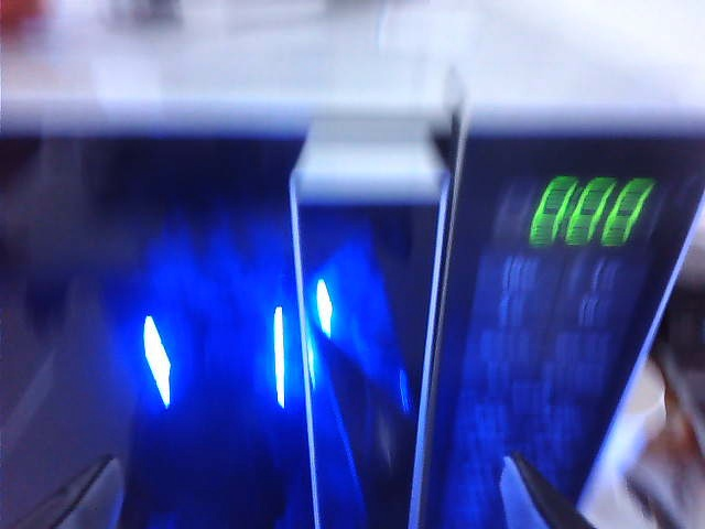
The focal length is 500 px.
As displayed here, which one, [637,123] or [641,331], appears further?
[641,331]

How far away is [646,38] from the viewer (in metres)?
0.514

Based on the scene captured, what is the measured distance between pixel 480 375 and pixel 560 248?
59 millimetres

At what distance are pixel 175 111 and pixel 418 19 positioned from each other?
0.161 m

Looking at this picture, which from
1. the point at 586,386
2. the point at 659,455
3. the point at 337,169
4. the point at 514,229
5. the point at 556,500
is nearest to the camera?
the point at 556,500

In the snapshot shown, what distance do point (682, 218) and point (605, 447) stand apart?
109mm

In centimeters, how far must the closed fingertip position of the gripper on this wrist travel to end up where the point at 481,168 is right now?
9.3

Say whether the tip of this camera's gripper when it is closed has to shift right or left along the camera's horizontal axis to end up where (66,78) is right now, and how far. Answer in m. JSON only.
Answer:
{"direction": "left", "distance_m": 0.086}

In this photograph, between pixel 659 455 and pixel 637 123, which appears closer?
pixel 637 123

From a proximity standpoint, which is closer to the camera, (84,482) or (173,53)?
(84,482)

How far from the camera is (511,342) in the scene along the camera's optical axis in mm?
182

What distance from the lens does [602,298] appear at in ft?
0.558

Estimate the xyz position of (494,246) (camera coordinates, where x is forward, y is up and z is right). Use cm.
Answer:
(16.1, 0.5, 4.3)

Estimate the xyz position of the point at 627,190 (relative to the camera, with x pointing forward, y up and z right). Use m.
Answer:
(0.149, 0.022, 0.079)

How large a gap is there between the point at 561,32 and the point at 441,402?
17.7cm

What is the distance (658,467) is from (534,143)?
0.918 feet

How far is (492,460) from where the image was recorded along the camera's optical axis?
21.6cm

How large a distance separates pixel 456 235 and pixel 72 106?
120mm

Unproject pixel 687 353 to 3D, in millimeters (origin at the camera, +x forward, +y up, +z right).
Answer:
(375, -67, 245)

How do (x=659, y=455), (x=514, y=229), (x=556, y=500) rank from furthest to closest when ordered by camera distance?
(x=659, y=455) > (x=514, y=229) > (x=556, y=500)

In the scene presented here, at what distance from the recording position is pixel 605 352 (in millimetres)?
183

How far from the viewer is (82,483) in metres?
0.084

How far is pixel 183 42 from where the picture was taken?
20.7 cm

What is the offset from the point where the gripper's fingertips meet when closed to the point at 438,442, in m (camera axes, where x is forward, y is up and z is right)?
(0.116, -0.039, 0.043)

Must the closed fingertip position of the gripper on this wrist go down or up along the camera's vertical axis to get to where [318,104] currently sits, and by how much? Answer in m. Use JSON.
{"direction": "up", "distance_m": 0.083}

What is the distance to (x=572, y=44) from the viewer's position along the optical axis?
0.213 meters

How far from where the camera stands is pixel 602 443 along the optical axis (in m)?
0.210
